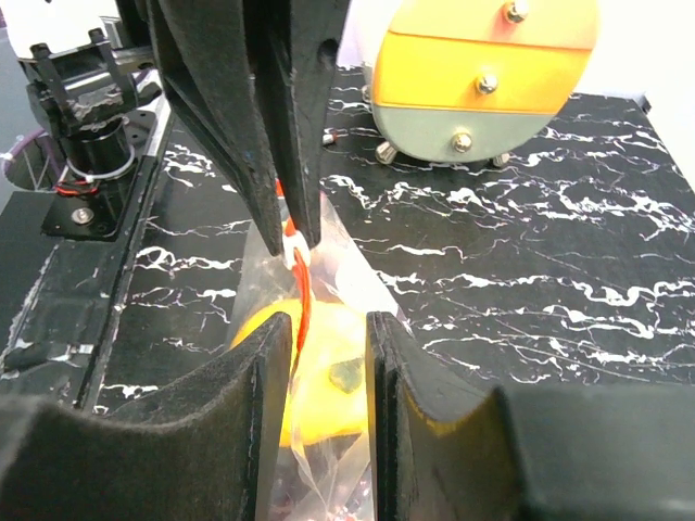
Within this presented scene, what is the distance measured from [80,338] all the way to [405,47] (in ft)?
1.287

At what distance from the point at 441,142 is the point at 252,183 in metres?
0.416

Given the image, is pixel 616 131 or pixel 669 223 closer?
pixel 669 223

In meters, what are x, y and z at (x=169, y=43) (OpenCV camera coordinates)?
(-0.056, -0.068, 0.149)

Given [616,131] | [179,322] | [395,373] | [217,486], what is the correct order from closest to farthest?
[217,486] < [395,373] < [179,322] < [616,131]

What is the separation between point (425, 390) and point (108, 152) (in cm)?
48.1

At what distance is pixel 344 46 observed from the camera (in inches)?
28.29

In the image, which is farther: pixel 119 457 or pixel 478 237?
pixel 478 237

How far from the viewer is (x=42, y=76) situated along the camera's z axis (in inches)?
15.05

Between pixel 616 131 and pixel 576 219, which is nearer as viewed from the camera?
pixel 576 219

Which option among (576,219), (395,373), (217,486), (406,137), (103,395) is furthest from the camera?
(576,219)

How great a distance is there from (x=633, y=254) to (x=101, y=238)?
1.937 feet

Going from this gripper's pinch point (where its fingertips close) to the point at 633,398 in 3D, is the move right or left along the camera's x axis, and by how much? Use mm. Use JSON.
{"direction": "right", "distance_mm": 27}

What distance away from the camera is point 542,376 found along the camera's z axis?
1.448 feet

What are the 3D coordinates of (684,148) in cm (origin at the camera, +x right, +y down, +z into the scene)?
(50.7, -16.9, 69.6)

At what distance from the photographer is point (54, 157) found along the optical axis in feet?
1.687

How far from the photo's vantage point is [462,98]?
0.498 m

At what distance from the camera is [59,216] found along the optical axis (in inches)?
18.37

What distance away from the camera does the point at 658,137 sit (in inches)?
28.17

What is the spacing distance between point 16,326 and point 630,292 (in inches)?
23.99

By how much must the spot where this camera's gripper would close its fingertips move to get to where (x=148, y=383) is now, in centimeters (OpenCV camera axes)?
(-15.7, 8.3, 23.7)

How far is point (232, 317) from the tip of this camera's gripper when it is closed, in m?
0.295

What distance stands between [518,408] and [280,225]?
158 millimetres

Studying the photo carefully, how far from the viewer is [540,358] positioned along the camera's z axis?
45.2 cm

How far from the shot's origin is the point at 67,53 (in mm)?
387

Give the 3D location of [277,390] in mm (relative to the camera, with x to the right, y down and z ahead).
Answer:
(-19, 36, 130)

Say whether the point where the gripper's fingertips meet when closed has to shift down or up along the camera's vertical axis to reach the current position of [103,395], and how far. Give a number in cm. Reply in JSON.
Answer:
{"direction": "down", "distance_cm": 8.9}
